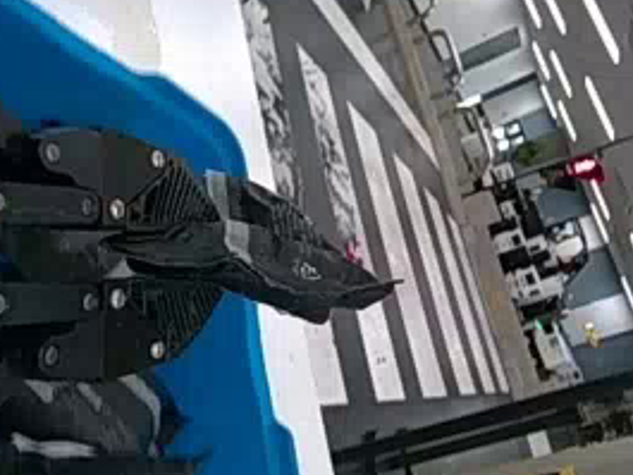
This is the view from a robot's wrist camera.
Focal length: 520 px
Input: How far is pixel (464, 208) from me, looking through this camera? Use m. Roughly is fine.
Output: Looks like 7.0 m.
Input: Pixel (471, 301) is how far from the camera? Use m. Roughly is fine.
Output: About 5.6 m from the camera.
Input: Compute the norm of the vector from pixel (445, 82) to pixel (464, 208). Use m. Roughly is fine.
Output: About 2.4 m, straight-line.
Input: Pixel (359, 29) is how far from the camera? Use m. Roughly is fine.
Output: The camera is 5.6 m from pixel (359, 29).
Input: Straight-line distance, pixel (471, 301) to pixel (240, 301)? Use m. Roughly is fine.
Output: About 5.7 m apart.
Input: Give me the range from the camera to pixel (240, 301). Use m. Roughly is fine.
Output: About 0.3 m from the camera.
